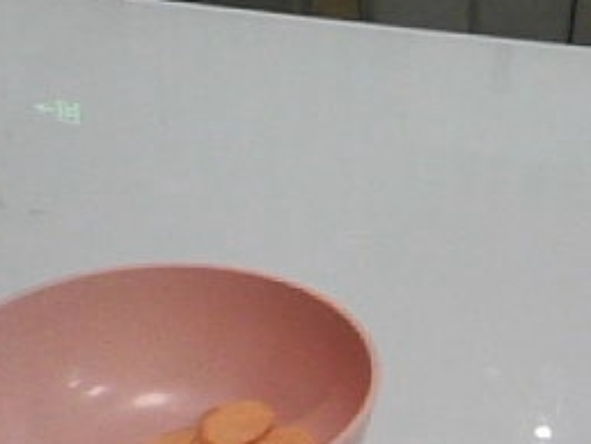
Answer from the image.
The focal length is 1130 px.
Range to the spot at (333,257)?
(A) 39.3 cm (B) 55.0 cm
-> B
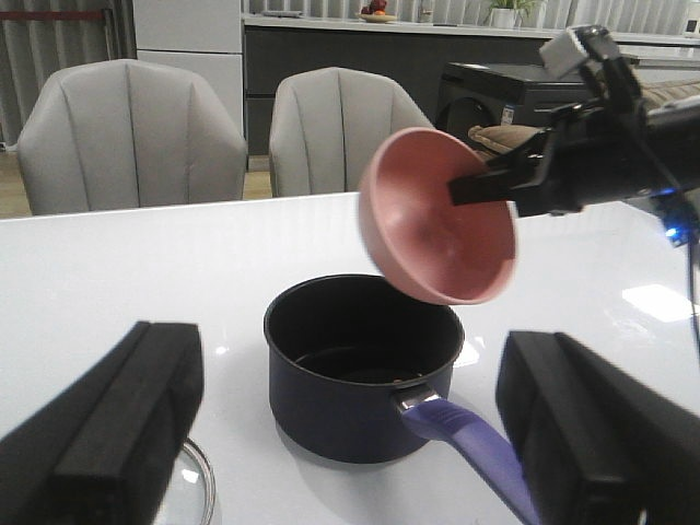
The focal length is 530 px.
Range to the spot at (327,482)?
(A) 41.0 cm (B) 19.3 cm
-> A
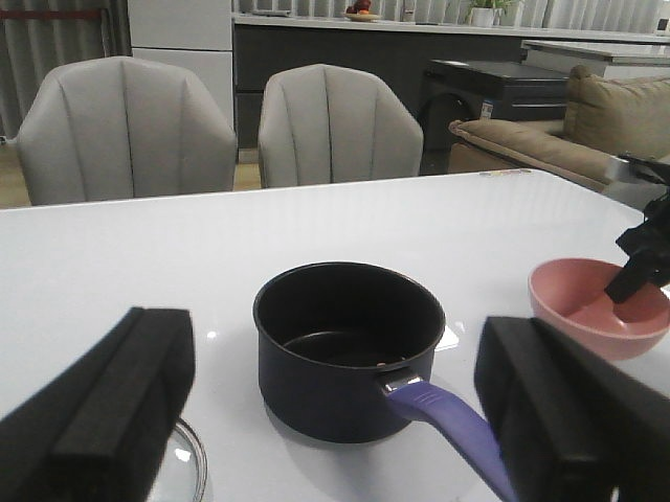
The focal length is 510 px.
Range to the spot at (282,268)?
(A) 24.5 cm (B) 69.5 cm (C) 41.3 cm
-> B
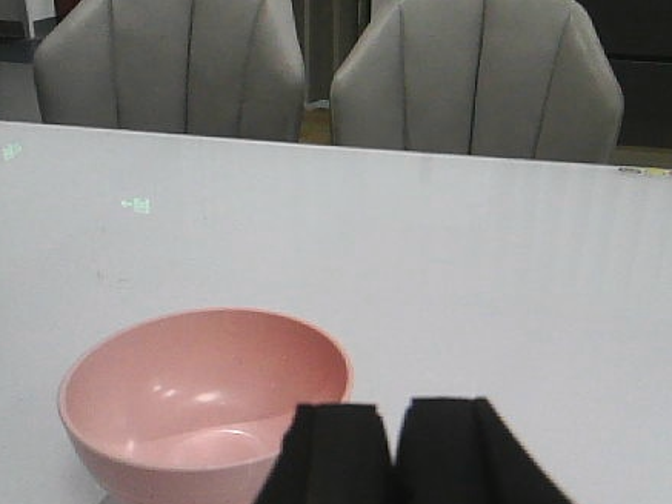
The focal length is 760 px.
Range to the spot at (455,377)?
(A) 47.3 cm (B) 91.0 cm
-> A
